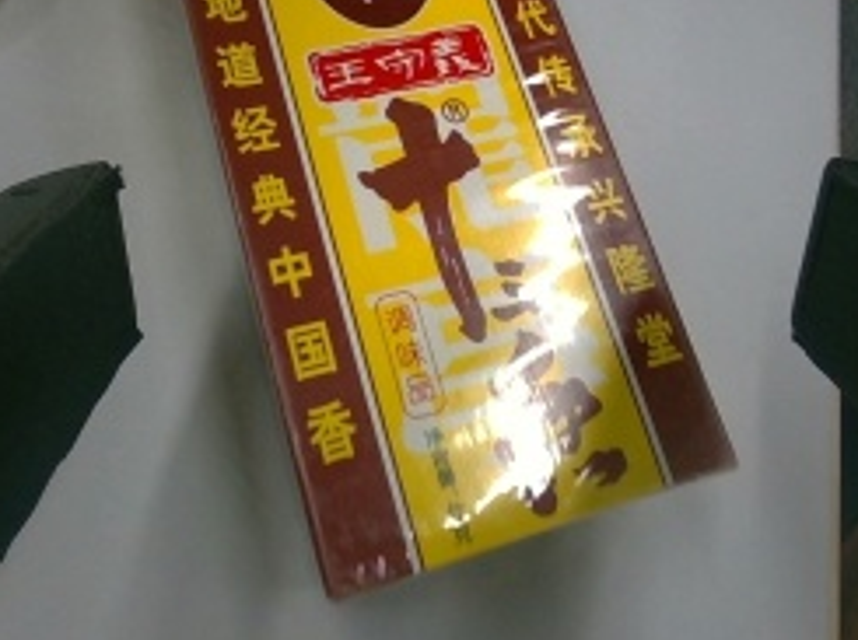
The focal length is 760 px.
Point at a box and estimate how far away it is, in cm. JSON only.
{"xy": [495, 396], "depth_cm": 10.3}
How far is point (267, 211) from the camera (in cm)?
10.6
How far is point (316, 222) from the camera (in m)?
0.107
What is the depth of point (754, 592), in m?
0.123
